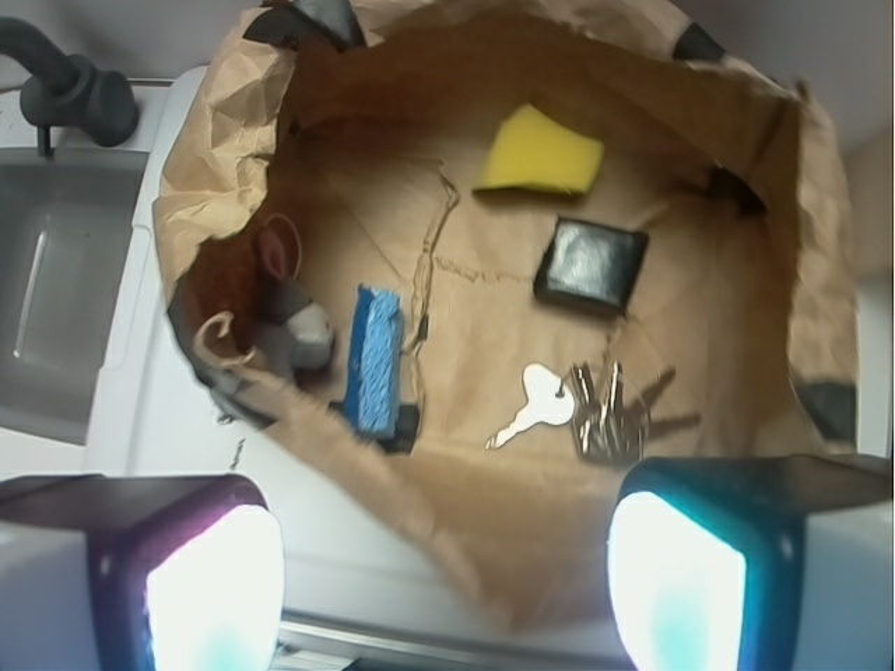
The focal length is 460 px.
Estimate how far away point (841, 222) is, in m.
0.141
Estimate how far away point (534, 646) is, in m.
0.233
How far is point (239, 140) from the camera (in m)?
0.152
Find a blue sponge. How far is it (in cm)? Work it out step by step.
Location: (378, 329)
Endpoints: (348, 360), (398, 365)
Size in the image = √((398 − 348)² + (365 − 360)²) = 50 px
Real size ≈ 2.4 cm
Depth = focal length × real size / size in the image = 460 × 2.4 / 50 = 22.1 cm
